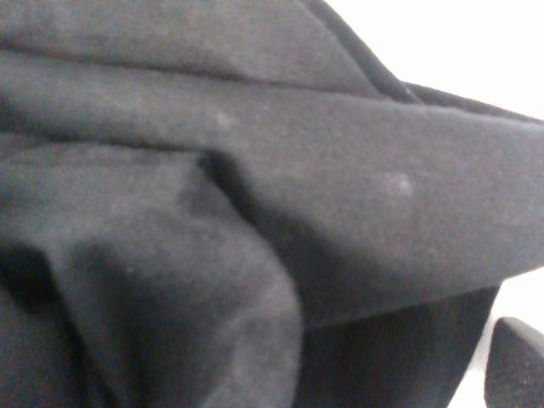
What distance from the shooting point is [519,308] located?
0.115 meters

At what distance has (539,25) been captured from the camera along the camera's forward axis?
0.326ft
